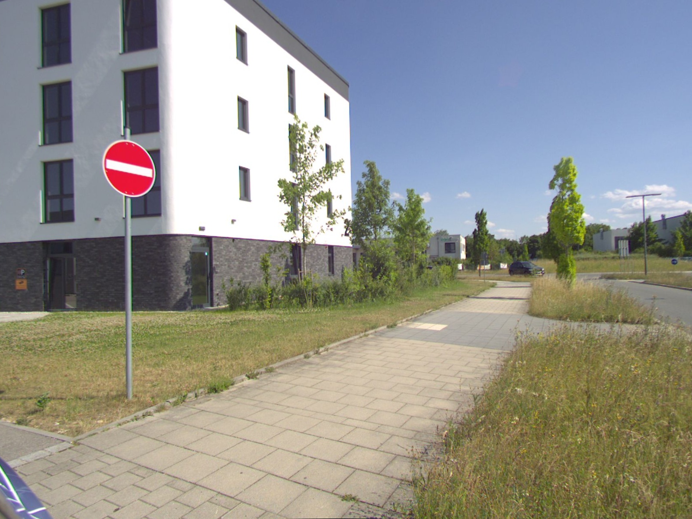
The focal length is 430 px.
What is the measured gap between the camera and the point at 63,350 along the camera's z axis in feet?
26.5

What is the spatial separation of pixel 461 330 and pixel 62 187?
1719 centimetres

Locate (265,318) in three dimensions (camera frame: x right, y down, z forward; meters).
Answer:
(-2.20, 1.56, 11.80)

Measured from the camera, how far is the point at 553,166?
19.1 meters

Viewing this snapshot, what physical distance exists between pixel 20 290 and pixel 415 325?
17.2 m

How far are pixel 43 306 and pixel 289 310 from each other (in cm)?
1164

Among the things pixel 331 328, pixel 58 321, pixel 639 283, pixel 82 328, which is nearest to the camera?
pixel 331 328

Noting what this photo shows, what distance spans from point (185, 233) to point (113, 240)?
3.04 metres

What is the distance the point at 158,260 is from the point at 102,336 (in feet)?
23.5

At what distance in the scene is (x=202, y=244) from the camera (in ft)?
65.5

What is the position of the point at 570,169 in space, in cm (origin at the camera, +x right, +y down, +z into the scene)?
(966, -378, 1862)

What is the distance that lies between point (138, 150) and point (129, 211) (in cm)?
1384

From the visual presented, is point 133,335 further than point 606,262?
No

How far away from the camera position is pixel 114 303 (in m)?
17.0

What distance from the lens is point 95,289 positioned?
17.2m

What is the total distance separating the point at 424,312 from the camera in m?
12.5

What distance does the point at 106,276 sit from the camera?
17051 mm

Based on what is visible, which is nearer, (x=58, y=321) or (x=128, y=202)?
(x=58, y=321)

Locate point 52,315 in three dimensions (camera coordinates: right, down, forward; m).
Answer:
(-11.29, 2.07, 16.55)

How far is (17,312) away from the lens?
1819 centimetres

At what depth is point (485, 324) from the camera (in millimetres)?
10846

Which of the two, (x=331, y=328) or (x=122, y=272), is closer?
(x=331, y=328)

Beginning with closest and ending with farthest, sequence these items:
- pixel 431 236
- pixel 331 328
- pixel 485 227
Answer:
pixel 331 328
pixel 431 236
pixel 485 227
